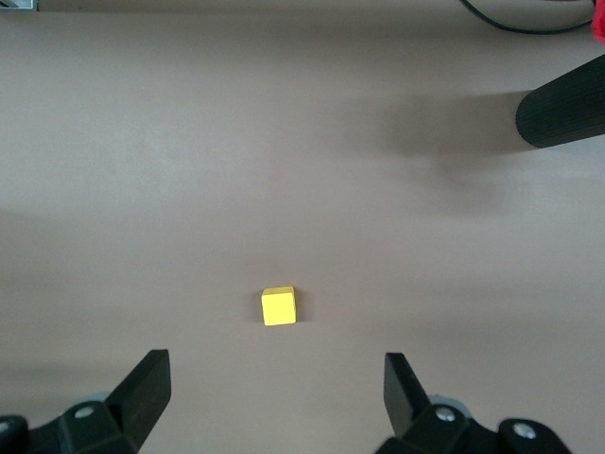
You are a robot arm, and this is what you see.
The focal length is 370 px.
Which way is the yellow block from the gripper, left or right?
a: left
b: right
a
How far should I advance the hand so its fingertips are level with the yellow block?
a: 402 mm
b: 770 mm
a
